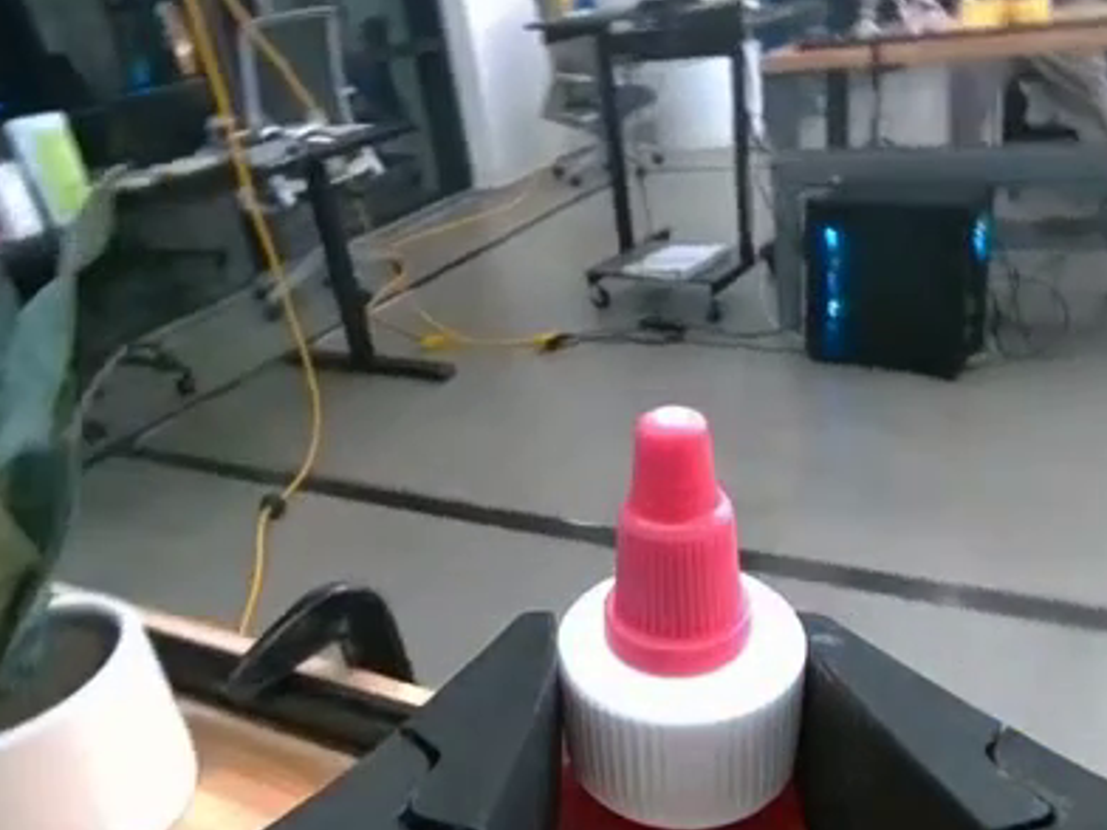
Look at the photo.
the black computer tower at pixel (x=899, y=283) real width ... 46.0 centimeters.
